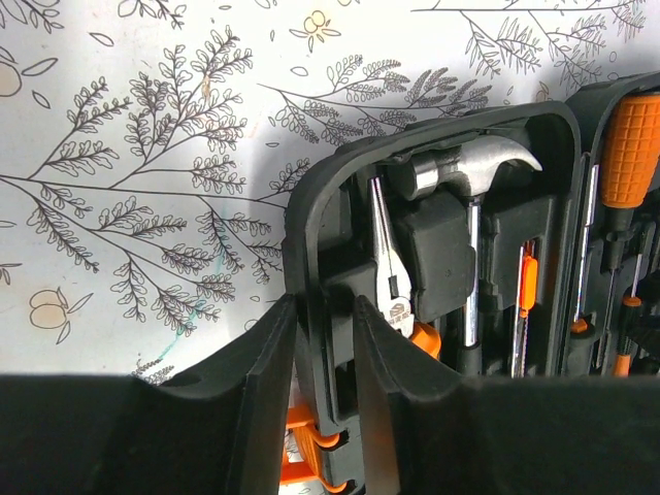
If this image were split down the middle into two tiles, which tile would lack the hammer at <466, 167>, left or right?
left

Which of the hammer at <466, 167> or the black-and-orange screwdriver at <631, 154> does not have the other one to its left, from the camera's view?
the hammer

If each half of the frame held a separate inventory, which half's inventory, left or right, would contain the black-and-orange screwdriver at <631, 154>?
right

